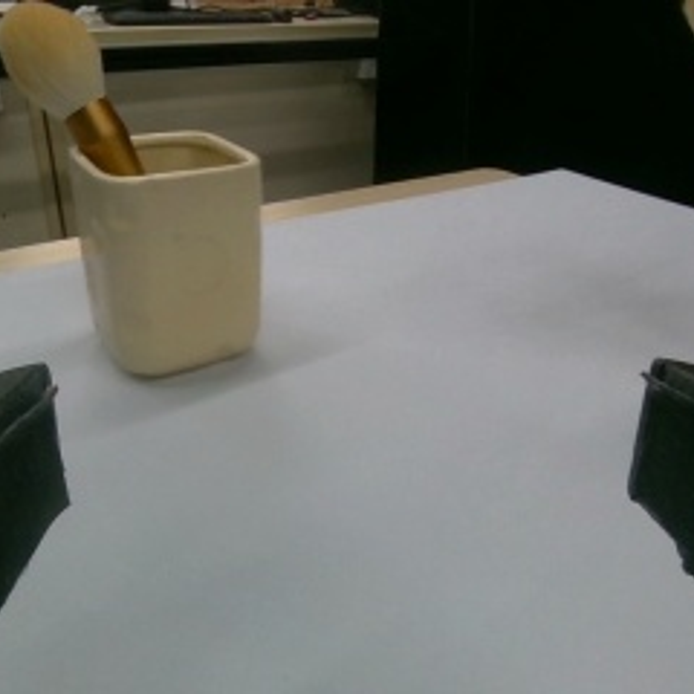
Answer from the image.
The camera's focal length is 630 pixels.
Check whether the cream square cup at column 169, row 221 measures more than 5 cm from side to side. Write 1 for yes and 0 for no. 1
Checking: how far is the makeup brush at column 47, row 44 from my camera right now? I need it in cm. 28.2 cm
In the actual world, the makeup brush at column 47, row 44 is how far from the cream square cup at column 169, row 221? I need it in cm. 9.6 cm
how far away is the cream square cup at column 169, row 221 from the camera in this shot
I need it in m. 0.289 m
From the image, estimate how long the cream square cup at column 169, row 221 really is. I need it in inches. 5.2 in
